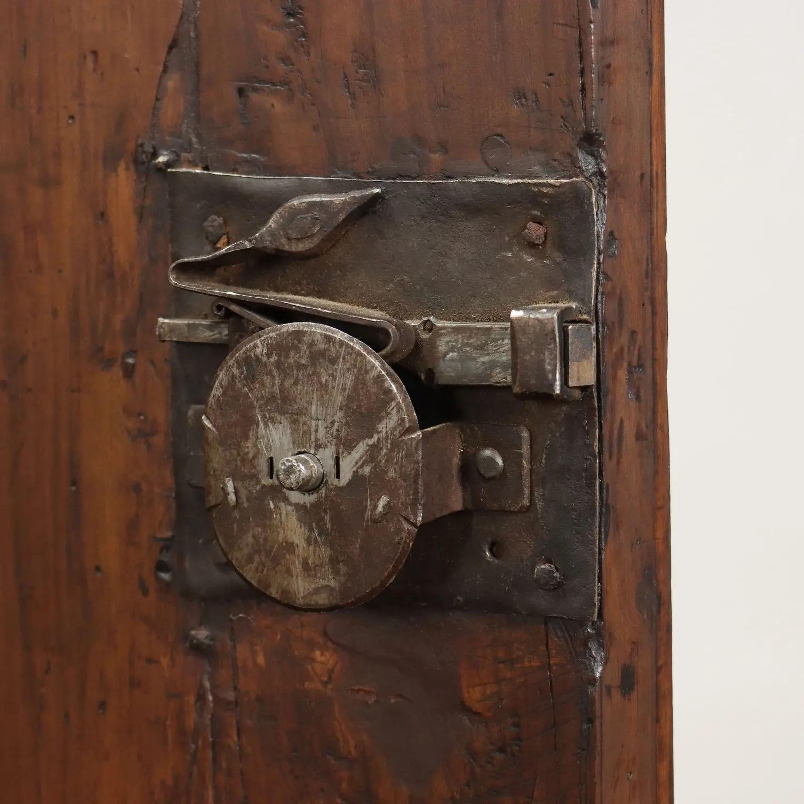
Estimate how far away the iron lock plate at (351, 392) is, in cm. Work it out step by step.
Opposite edges: (343, 178), (343, 607)
True span ≈ 16.0 cm
Span in the image = 607 - 178 = 429 px
Focal length ≈ 2690 px
Depth = focal length · true span / span in the image = 2690 · 16.0 / 429 = 100.3 cm
